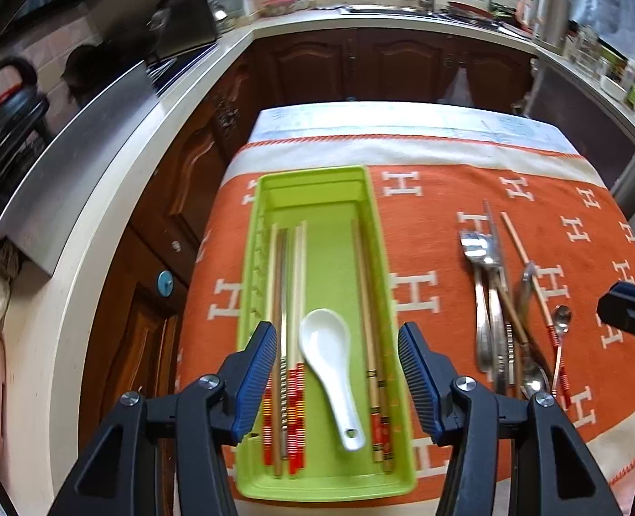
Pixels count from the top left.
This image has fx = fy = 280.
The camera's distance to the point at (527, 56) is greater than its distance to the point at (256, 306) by 407 mm.
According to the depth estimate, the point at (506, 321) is 216 mm from the camera.
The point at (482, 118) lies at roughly 425 mm from the camera.
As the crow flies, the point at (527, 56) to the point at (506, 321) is 1144 mm.
